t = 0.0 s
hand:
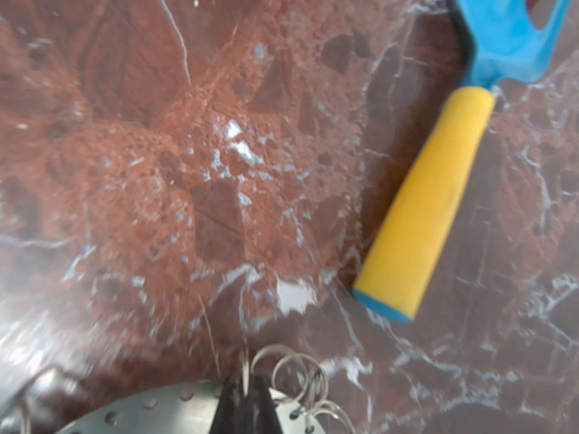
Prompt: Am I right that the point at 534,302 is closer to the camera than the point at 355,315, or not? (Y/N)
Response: N

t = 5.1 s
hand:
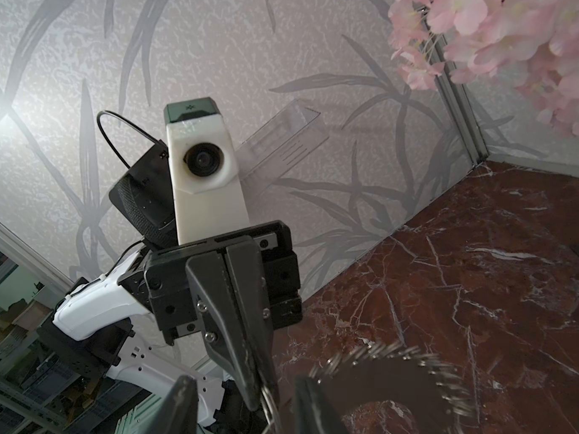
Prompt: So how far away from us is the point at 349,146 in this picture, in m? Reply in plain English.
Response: Measured from the camera, the point at 349,146 is 0.746 m away.

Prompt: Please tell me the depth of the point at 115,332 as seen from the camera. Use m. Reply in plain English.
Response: The camera sees the point at 115,332 at a depth of 0.413 m.

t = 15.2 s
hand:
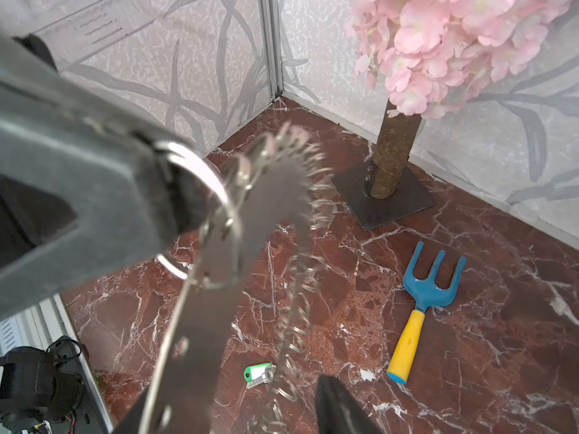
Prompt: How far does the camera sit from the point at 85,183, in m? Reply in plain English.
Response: Measured from the camera, the point at 85,183 is 0.038 m away.

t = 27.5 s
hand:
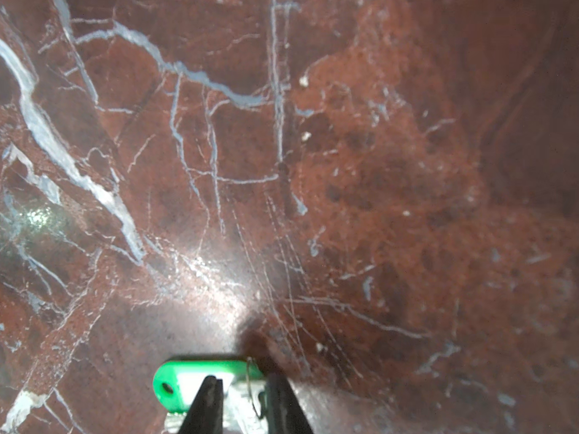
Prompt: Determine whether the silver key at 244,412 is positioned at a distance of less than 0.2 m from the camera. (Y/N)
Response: Y

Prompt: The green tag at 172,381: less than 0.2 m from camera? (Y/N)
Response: Y

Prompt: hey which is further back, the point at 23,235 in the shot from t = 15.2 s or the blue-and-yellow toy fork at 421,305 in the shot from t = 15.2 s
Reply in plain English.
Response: Comparing how far the point at 23,235 in the shot from t = 15.2 s and the blue-and-yellow toy fork at 421,305 in the shot from t = 15.2 s are from the camera, the farther is the blue-and-yellow toy fork at 421,305 in the shot from t = 15.2 s.

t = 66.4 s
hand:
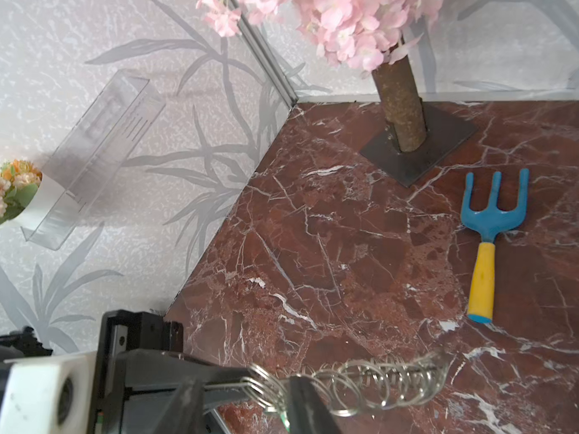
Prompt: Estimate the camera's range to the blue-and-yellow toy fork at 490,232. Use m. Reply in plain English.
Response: Along the camera's viewing axis, the blue-and-yellow toy fork at 490,232 is 0.454 m out.

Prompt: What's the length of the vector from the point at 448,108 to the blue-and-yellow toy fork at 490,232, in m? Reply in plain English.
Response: The blue-and-yellow toy fork at 490,232 lies at a distance from the point at 448,108 of about 0.261 m.

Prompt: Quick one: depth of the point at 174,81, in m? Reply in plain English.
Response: In camera coordinates, the point at 174,81 has a depth of 0.650 m.

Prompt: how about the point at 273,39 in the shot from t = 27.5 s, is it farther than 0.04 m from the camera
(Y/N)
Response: Y

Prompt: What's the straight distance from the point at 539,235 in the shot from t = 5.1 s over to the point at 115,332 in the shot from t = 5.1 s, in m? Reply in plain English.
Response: Measured in 3D, the distance from the point at 539,235 in the shot from t = 5.1 s to the point at 115,332 in the shot from t = 5.1 s is 0.732 m.

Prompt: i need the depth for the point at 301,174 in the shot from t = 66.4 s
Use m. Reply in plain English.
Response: The camera sees the point at 301,174 in the shot from t = 66.4 s at a depth of 0.712 m.

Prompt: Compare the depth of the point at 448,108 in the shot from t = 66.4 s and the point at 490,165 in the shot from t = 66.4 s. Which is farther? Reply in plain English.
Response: Out of the point at 448,108 in the shot from t = 66.4 s and the point at 490,165 in the shot from t = 66.4 s, the one further from the camera is the point at 448,108 in the shot from t = 66.4 s.

